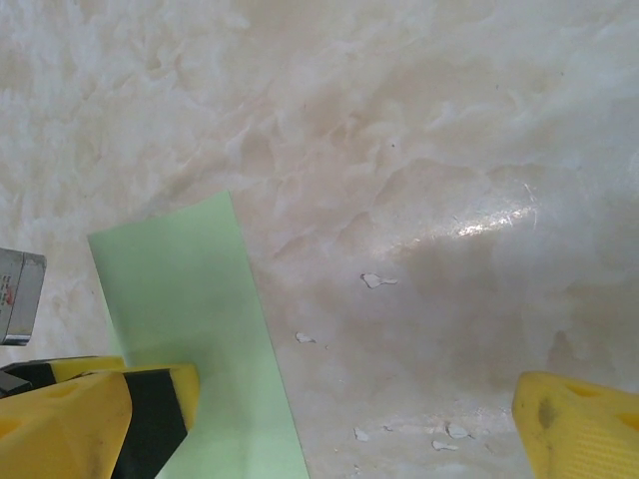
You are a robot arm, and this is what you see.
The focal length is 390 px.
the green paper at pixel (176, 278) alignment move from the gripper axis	Left: 91 mm and down: 56 mm.
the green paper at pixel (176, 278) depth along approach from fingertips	146 mm.
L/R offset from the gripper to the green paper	Left: 91 mm.
